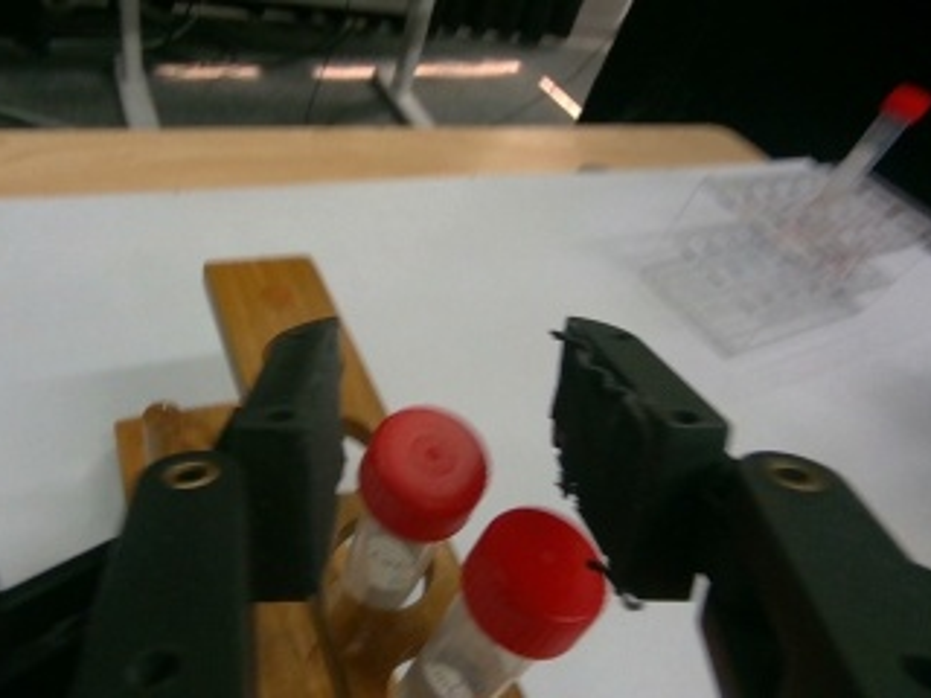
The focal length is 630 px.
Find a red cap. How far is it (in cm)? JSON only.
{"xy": [530, 583], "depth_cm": 9.2}
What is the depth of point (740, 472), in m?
0.07
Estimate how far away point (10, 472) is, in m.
0.22
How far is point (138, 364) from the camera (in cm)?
26.5
